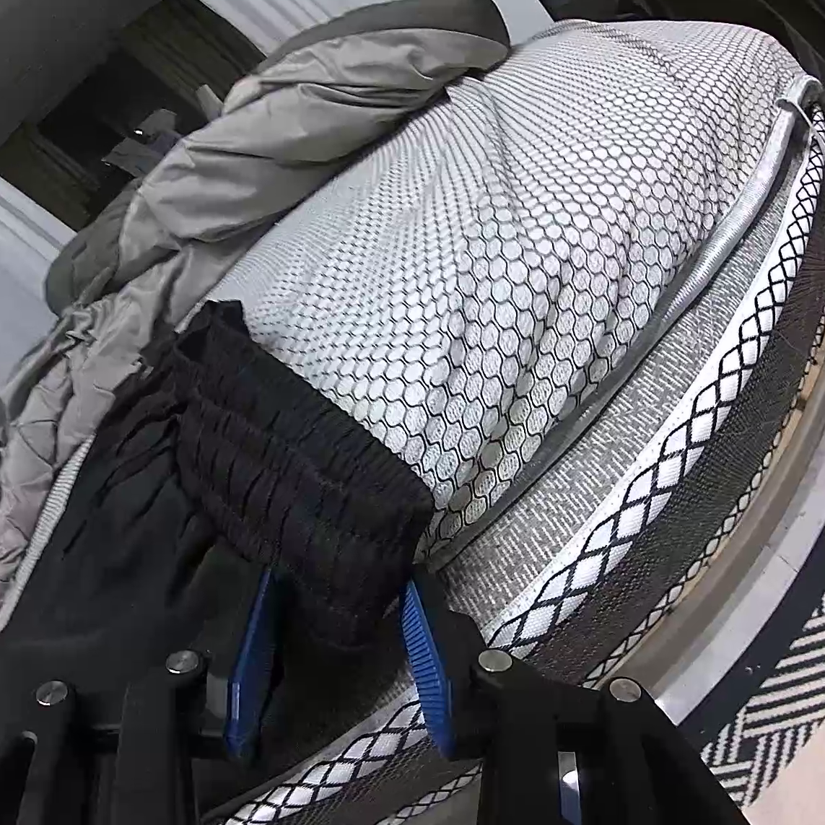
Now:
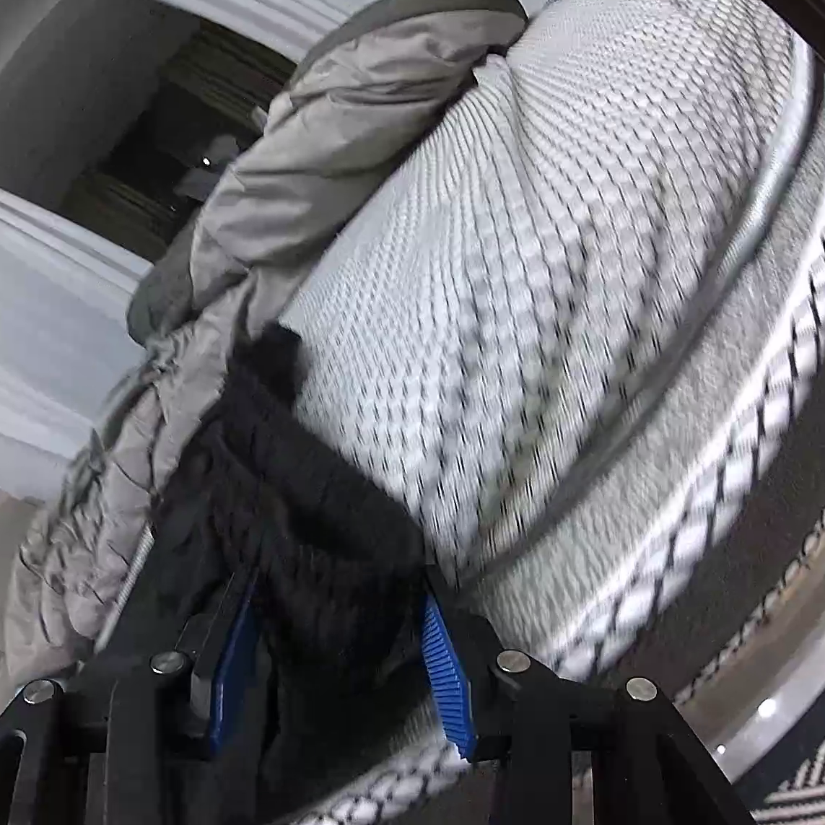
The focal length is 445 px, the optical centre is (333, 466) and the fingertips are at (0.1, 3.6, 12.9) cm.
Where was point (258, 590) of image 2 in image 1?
[272, 575]
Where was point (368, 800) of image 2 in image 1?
[343, 763]
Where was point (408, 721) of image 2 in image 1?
[380, 682]
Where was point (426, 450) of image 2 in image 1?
[408, 434]
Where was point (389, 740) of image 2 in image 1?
[362, 701]
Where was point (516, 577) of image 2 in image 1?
[479, 551]
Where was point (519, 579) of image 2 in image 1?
[482, 552]
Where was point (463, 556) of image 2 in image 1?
[433, 530]
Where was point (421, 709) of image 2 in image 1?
[392, 672]
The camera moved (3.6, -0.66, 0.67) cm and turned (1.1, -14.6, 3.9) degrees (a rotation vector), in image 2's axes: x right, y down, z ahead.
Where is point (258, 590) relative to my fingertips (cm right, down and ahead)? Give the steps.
In image 1: (272, 575)
Lens distortion: small
Corrected for the turn = (272, 575) rotated by (-1.1, 14.6, -3.9) degrees = (394, 584)
Shift in x = 394 - 258 = 136 px
Pixels from centre = 394 - 333 = 61 px
Depth = (focal length * move right - pixels from centre * move ahead) / shift = (445 * 3.6 - 61 * 0.67) / 136 = (1602 - 40.87) / 136 = 1561.13 / 136 = 11.5 cm
Right of the camera = (x - centre x) * depth / focal length = (258 - 333) * 11.5 / 445 = -1.9 cm
Down from the camera = (y - centre y) * depth / focal length = (590 - 466) * 11.5 / 445 = 3.2 cm
From the fingertips = (right, down, depth) - fingertips = (-1.9, 3.2, 11.5) - (0.1, 3.6, 12.9) = (-2.0, -0.4, -1.4) cm
Would the fingertips close on that exact spot? maybe
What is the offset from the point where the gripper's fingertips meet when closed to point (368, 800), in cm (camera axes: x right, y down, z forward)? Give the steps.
In image 1: (343, 763)
Lens distortion: noticeable, but triangulation still works here
Corrected for the turn = (343, 763) rotated by (-1.1, 14.6, -3.9) degrees = (483, 784)
Shift in x = 483 - 368 = 115 px
Pixels from centre = 483 - 333 = 150 px
Depth = (focal length * move right - pixels from centre * move ahead) / shift = (445 * 3.6 - 150 * 0.67) / 115 = (1602 - 100.5) / 115 = 1501.5 / 115 = 13.1 cm
Right of the camera ≈ 1.3 cm
Down from the camera ≈ 12.5 cm
From the fingertips = (right, down, depth) - fingertips = (1.3, 12.5, 13.1) - (0.1, 3.6, 12.9) = (1.2, 8.9, 0.2) cm
Would the fingertips close on that exact spot? no
